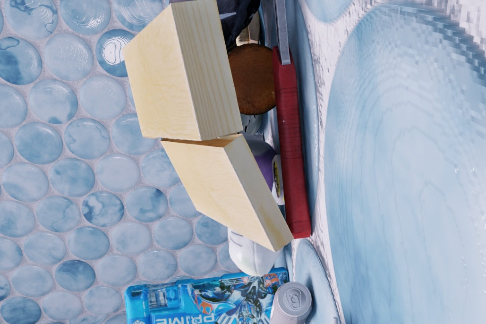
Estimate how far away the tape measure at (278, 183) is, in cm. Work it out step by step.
Endpoints: (274, 155), (279, 205)
True span ≈ 6.4 cm
Span in the image = √((279 - 274)² + (205 - 155)²) = 50 px
Focal length ≈ 430 px
Depth = focal length × true span / span in the image = 430 × 6.4 / 50 = 55.0 cm
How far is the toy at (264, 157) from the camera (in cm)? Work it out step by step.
Endpoints: (250, 134), (255, 276)
True span ≈ 21.1 cm
Span in the image = √((255 - 250)² + (276 - 134)²) = 142 px
Depth = focal length × true span / span in the image = 430 × 21.1 / 142 = 63.9 cm
